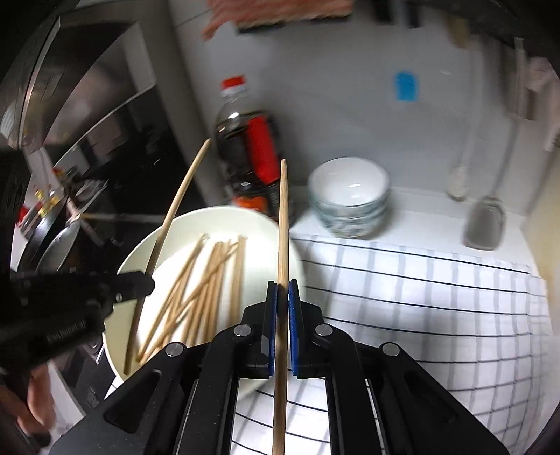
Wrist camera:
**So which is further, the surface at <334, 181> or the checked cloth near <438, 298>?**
The surface at <334, 181>

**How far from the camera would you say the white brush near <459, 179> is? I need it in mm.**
268 mm

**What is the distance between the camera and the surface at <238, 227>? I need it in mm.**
333 mm

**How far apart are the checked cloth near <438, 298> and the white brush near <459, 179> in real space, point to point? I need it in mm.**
210 mm

